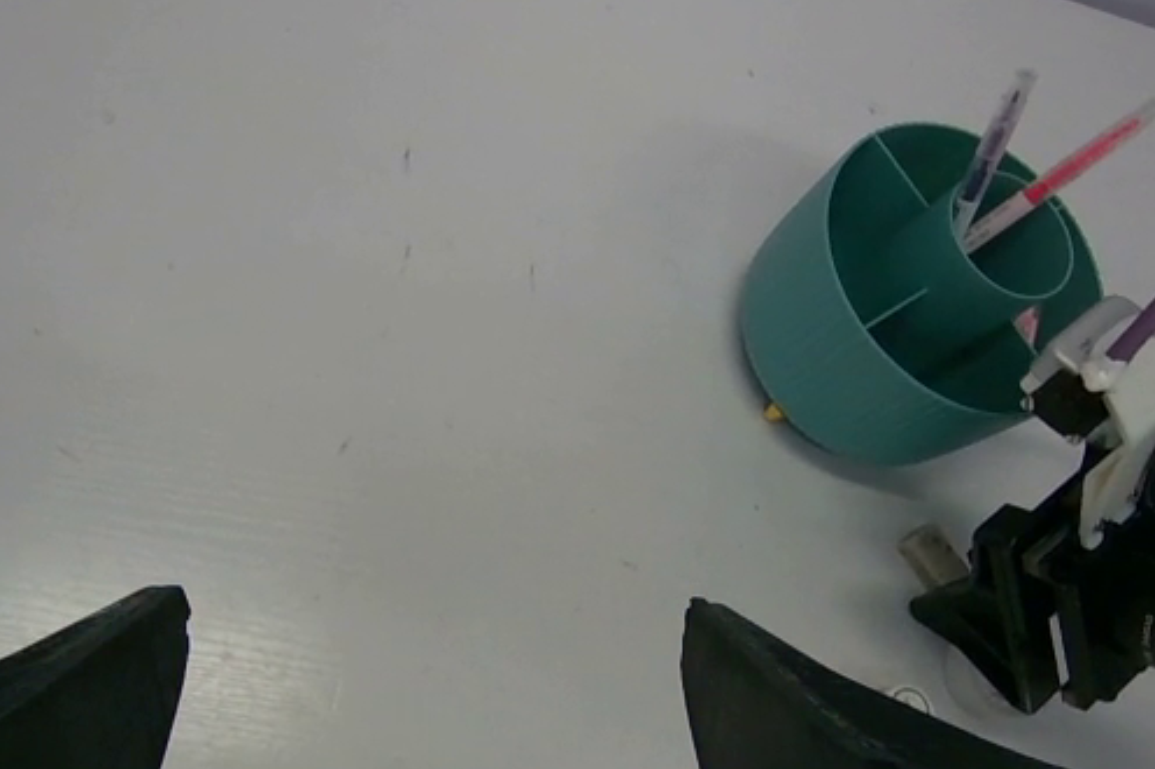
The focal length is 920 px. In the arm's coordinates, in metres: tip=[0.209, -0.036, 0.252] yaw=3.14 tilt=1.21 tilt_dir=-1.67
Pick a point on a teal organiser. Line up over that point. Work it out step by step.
Teal organiser: pixel (841, 353)
Going straight down, the gripper lands at: (300, 730)
Error right in the picture: about 0.216 m
Error up in the picture: about 0.160 m
Picture right, in the arm's axes = (cos(yaw), sin(yaw)) = (cos(3.14), sin(3.14)) = (-1.000, 0.002)
Picture up, in the arm's axes = (-sin(yaw), cos(yaw)) = (-0.002, -1.000)
Move = error right * picture right + error up * picture up = 0.216 * (-1.000, 0.002) + 0.160 * (-0.002, -1.000) = (-0.216, -0.160) m
Target = tip + move = (0.209, -0.036) + (-0.216, -0.160) = (-0.007, -0.196) m
Distance to move = sqrt((-0.216)^2 + (-0.160)^2) = 0.269 m
Lined up to begin with (within 0.02 m)? 0.269 >= 0.02, so no
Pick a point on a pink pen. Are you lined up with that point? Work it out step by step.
Pink pen: pixel (1135, 122)
Going straight down, the gripper lands at: (300, 730)
Error right in the picture: about 0.304 m
Error up in the picture: about 0.234 m
Picture right, in the arm's axes = (cos(yaw), sin(yaw)) = (cos(3.14), sin(3.14)) = (-1.000, 0.002)
Picture up, in the arm's axes = (-sin(yaw), cos(yaw)) = (-0.002, -1.000)
Move = error right * picture right + error up * picture up = 0.304 * (-1.000, 0.002) + 0.234 * (-0.002, -1.000) = (-0.304, -0.233) m
Target = tip + move = (0.209, -0.036) + (-0.304, -0.233) = (-0.095, -0.269) m
Distance to move = sqrt((-0.304)^2 + (-0.233)^2) = 0.383 m
Lined up (within 0.02 m)? 0.383 >= 0.02, so no
